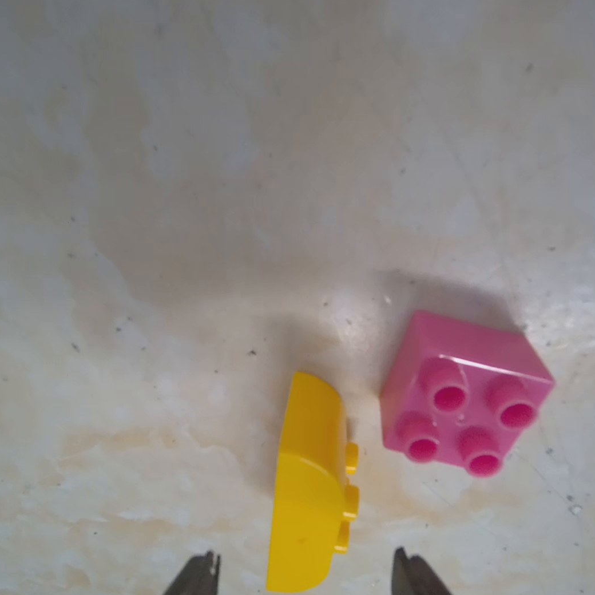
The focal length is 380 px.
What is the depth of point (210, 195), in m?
0.089
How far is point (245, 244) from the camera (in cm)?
9.5
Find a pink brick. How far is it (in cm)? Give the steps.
Location: (470, 383)
Endpoints: (449, 463), (483, 326)
Apparent size = √((483 − 449)² + (463 − 326)²) = 141 px
Real size ≈ 3.5 cm
Depth = focal length × real size ÷ apparent size = 380 × 3.5 ÷ 141 = 9.4 cm
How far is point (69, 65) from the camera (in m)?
0.078
